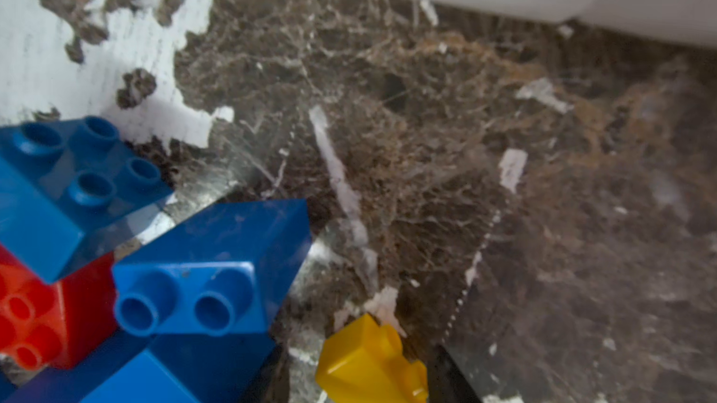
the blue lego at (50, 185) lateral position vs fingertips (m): left by 0.071
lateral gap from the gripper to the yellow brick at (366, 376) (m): right by 0.003
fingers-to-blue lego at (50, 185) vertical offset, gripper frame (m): up by 0.054
